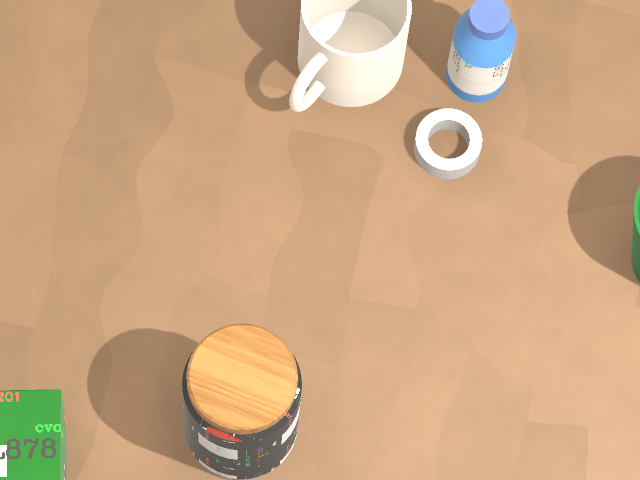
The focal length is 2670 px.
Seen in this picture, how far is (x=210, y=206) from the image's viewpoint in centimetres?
203.4

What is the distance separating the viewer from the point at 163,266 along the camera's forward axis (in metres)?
2.02

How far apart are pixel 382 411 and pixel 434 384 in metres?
0.04

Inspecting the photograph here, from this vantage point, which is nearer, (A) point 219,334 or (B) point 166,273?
(A) point 219,334

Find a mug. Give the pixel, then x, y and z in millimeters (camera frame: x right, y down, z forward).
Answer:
(349, 36), at (23, -159, 2081)

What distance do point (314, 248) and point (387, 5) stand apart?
19.7 centimetres

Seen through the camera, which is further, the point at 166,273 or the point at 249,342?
the point at 166,273

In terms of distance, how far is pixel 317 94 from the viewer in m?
2.04

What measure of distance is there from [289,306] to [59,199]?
19.4 cm

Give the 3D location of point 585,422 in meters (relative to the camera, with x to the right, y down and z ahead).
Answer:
(0.198, 0.136, 1.986)

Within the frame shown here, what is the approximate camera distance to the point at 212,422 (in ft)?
6.05

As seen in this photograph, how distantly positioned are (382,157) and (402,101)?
50mm

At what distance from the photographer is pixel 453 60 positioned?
79.87 inches

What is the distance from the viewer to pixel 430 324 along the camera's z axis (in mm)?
2008

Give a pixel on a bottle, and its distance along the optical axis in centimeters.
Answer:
[481, 51], 199.0 centimeters

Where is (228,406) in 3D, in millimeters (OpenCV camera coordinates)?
(-63, 115, 1846)

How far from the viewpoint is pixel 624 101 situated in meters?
2.08

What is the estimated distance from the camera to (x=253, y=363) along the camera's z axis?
1857mm
